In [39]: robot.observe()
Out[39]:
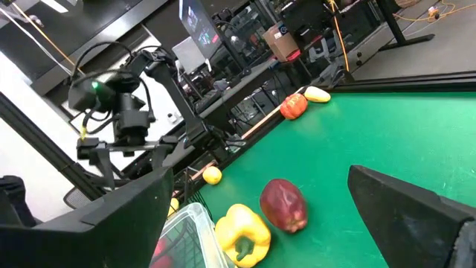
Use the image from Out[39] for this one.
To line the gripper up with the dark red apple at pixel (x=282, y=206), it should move 4.4 centimetres to the right and 15.1 centimetres down.
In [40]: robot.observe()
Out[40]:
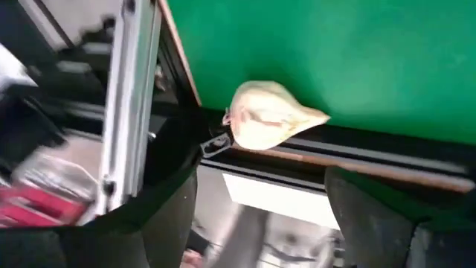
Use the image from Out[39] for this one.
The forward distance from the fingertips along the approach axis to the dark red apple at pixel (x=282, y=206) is 17.7 centimetres.
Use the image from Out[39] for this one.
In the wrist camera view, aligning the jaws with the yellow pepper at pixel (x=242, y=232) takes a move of 1.1 centimetres to the left and 18.1 centimetres down.
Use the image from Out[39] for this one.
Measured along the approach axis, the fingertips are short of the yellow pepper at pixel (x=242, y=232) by 16.1 centimetres.
